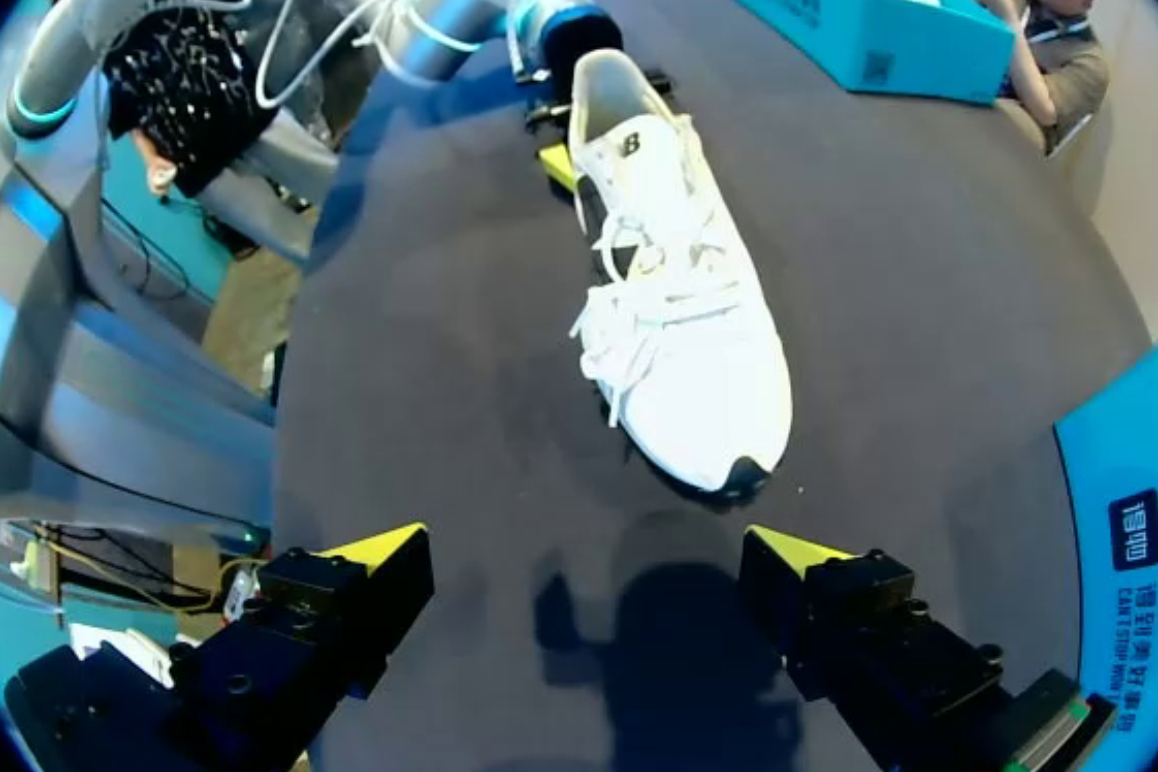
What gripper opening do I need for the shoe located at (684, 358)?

Somewhere near 8.6 cm.

